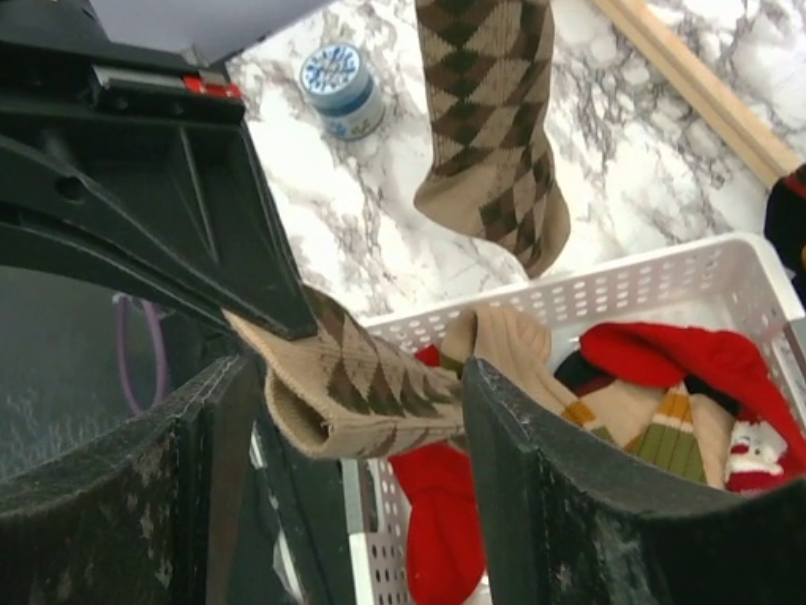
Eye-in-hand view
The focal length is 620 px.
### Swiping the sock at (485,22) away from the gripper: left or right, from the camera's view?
right

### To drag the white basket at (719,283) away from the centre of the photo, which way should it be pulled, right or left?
right

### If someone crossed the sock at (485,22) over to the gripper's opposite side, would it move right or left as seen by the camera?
left

